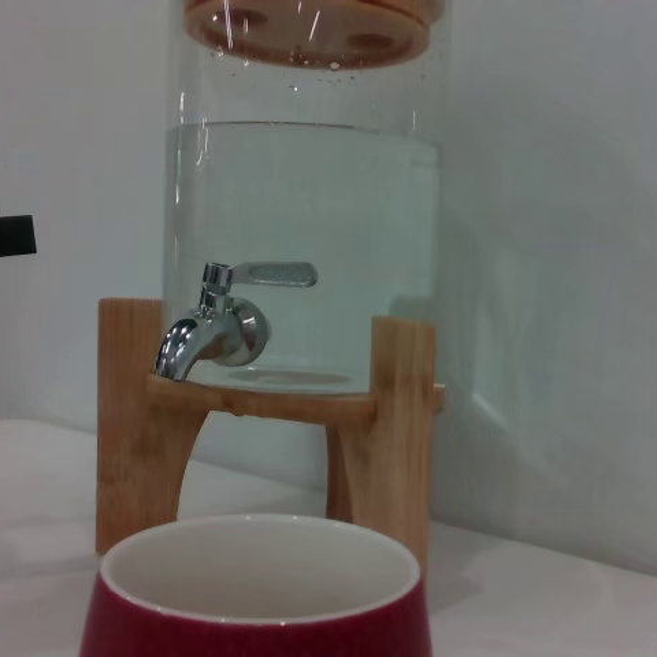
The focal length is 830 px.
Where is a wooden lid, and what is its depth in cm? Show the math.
Position in the image: (334, 34)
Edges: (189, 34), (429, 34)
Apparent span = 429 − 189 = 240 px
Actual span ≈ 12.1 cm
Depth = focal length × actual span ÷ apparent span = 830 × 12.1 ÷ 240 = 41.8 cm
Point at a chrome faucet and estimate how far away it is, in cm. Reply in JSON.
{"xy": [225, 331], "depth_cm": 38.5}
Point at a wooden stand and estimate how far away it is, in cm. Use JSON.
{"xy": [152, 416], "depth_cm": 45.7}
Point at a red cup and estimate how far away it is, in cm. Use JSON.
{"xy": [234, 585], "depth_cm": 22.9}
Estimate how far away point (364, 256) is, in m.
0.41
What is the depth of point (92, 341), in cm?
79.5
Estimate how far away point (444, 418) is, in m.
0.57
